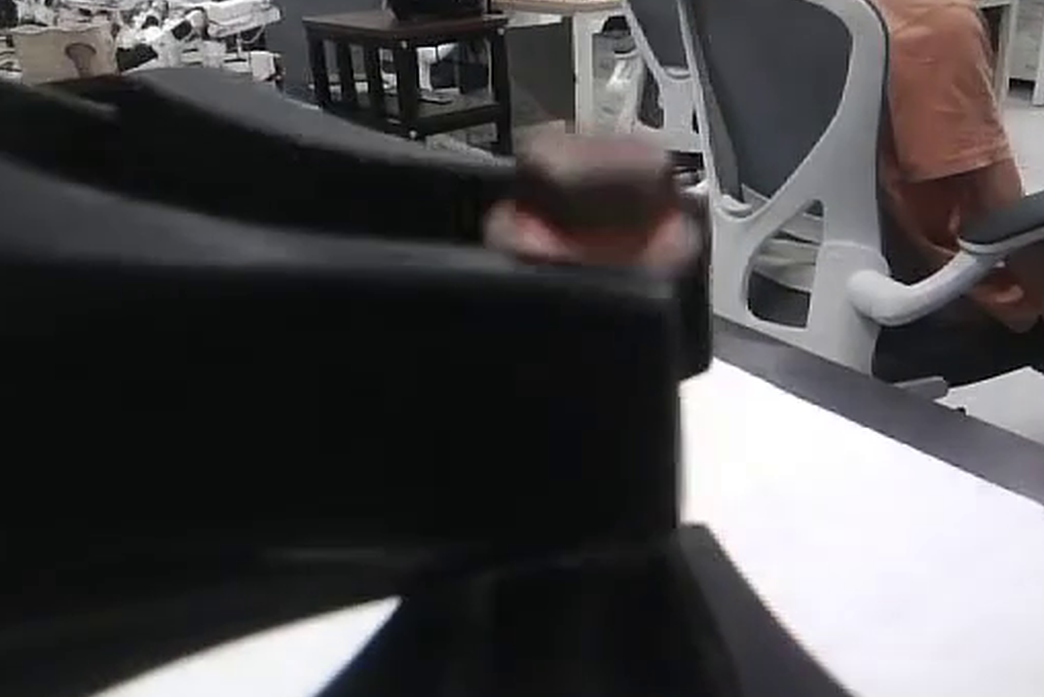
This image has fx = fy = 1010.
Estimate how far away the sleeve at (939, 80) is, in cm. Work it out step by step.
True size ~ 21.3 cm
Edges: (927, 13), (956, 173)
Size in the image = sqrt((956 - 927)**2 + (173 - 13)**2) = 163 px
Distance from the camera = focal length * true size / size in the image = 1010 * 21.3 / 163 = 132.0 cm
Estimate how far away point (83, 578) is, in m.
0.085
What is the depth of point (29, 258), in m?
0.075
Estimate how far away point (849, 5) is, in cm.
125.7
